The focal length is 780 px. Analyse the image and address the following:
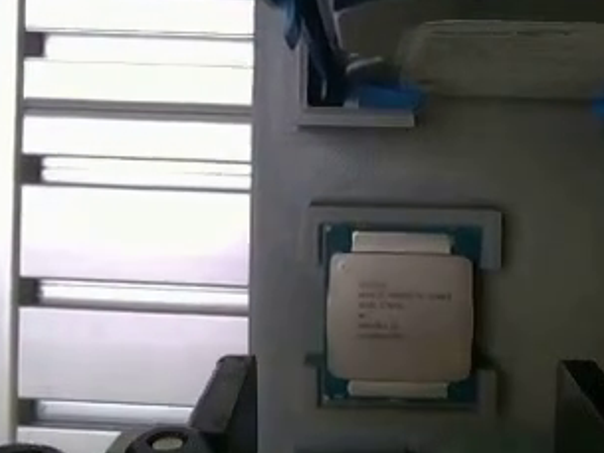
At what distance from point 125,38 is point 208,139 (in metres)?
0.042

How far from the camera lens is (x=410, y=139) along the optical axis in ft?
0.771

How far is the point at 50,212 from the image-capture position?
0.839ft

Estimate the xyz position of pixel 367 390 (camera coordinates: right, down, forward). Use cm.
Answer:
(2.0, 4.8, 23.5)

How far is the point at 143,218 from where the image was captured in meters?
0.253

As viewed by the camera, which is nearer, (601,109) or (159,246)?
(601,109)

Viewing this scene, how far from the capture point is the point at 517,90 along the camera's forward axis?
21.1 centimetres

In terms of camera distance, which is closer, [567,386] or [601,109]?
[567,386]

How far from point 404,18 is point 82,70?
0.537 feet

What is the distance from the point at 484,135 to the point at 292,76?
0.201 feet

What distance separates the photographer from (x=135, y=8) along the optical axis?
0.246 meters

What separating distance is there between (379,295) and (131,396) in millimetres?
91

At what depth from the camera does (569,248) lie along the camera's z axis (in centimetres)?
23.5

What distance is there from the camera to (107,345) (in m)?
0.260

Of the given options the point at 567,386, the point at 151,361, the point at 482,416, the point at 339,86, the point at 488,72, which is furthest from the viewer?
the point at 151,361

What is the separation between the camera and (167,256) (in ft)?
0.833

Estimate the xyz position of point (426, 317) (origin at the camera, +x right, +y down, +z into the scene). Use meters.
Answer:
(0.036, 0.026, 0.229)

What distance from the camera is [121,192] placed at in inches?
9.97

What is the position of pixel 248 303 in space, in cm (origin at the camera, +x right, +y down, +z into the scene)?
(-1.7, 2.4, 25.4)

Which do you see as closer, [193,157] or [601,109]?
[601,109]

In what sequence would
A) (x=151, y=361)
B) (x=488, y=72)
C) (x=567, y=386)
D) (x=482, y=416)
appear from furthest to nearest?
(x=151, y=361) → (x=482, y=416) → (x=488, y=72) → (x=567, y=386)

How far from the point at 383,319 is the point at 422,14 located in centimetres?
13.5

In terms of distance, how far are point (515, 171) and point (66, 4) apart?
151 mm
